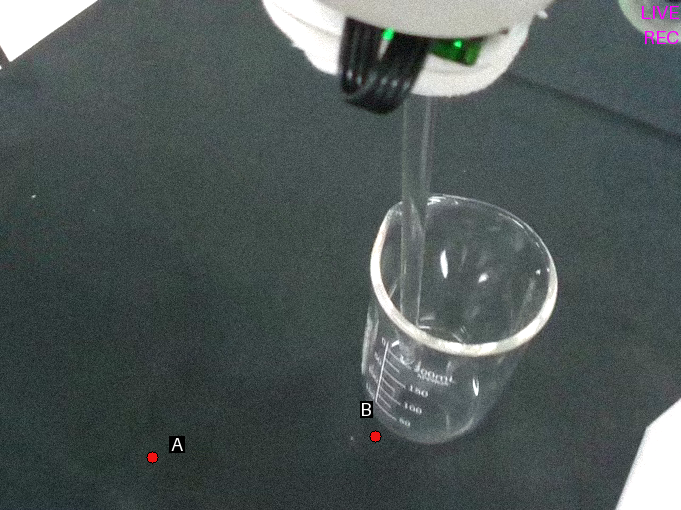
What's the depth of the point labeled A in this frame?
approx. 289 mm
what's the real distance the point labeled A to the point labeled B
approx. 99 mm
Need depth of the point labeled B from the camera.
approx. 300 mm
